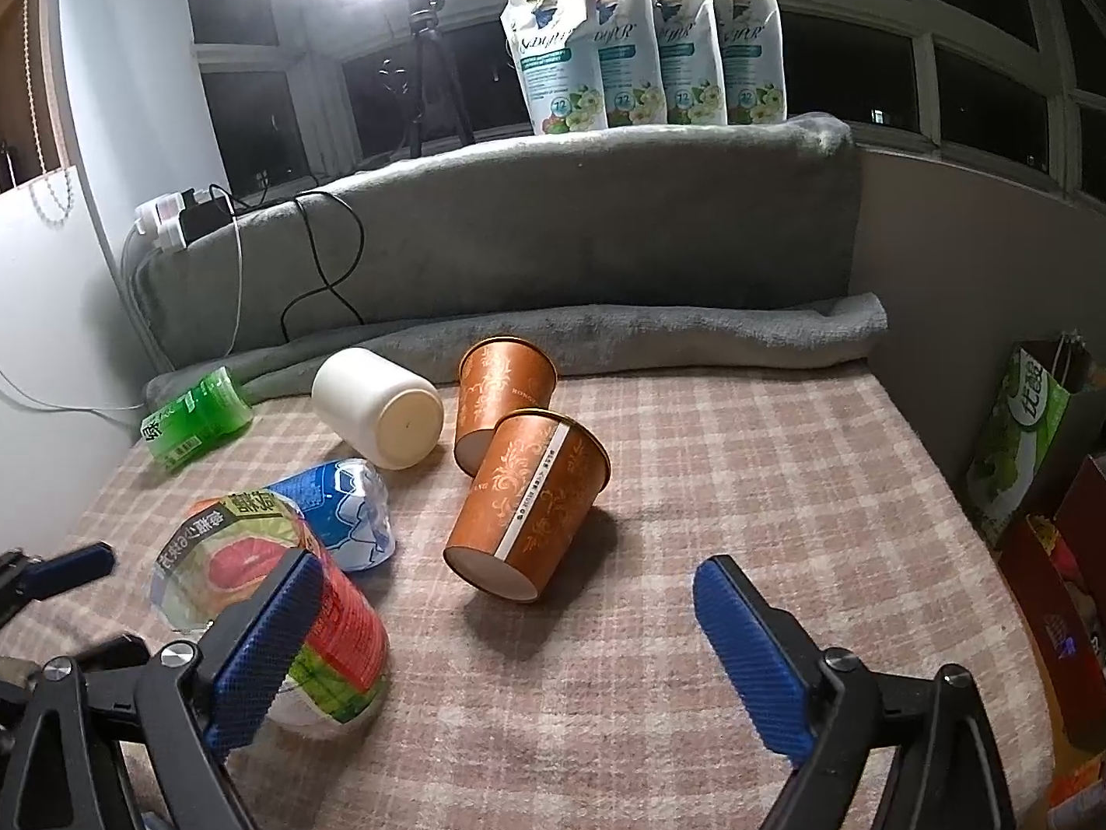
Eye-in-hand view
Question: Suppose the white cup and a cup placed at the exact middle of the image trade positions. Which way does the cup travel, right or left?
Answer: left

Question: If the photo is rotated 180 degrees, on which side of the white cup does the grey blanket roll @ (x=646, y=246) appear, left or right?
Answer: left

